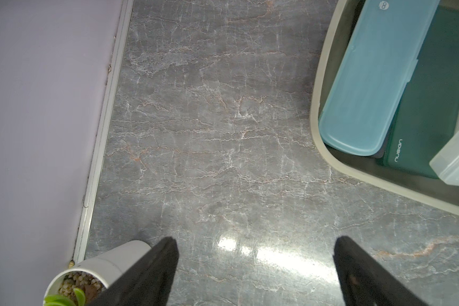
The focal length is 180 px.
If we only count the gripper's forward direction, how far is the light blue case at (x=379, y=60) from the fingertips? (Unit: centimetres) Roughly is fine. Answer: ~16 cm.
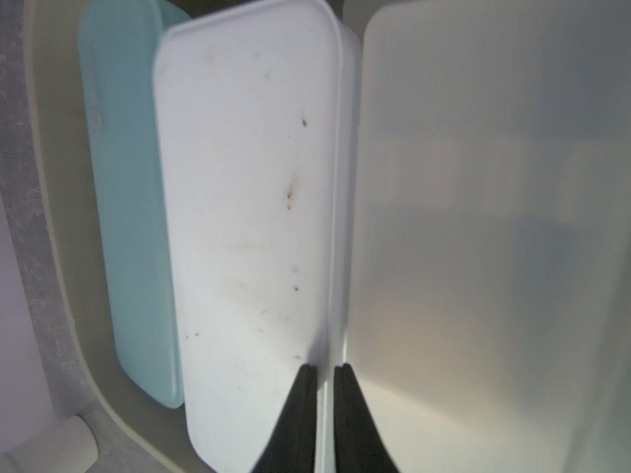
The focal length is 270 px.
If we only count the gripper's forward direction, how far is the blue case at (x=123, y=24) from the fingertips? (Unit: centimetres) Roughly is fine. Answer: ~7 cm.
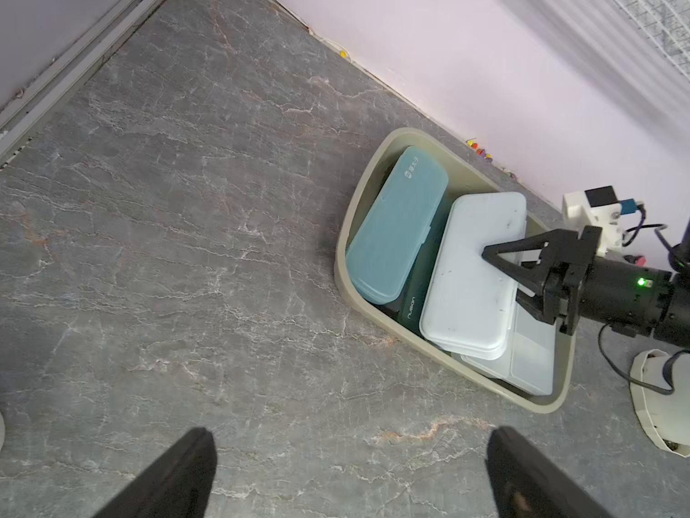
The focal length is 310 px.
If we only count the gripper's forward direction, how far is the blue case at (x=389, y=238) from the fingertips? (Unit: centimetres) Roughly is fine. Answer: ~28 cm.
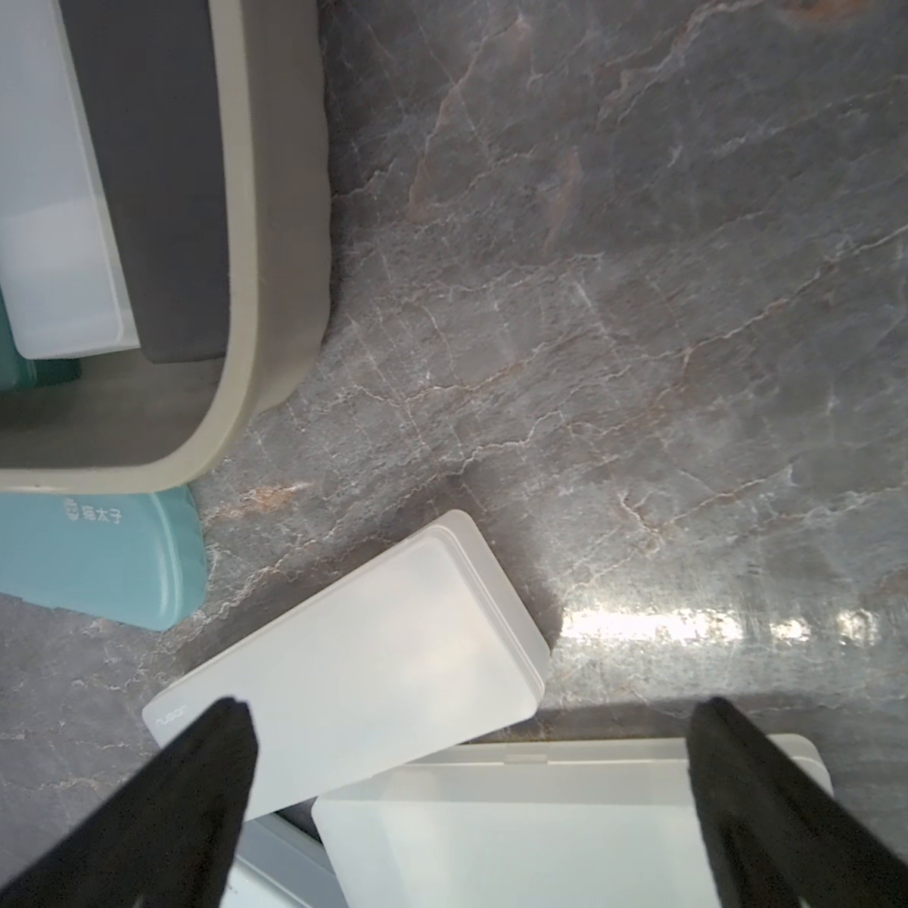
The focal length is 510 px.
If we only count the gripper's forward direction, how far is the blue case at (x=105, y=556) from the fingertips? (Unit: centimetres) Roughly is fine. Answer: ~13 cm.
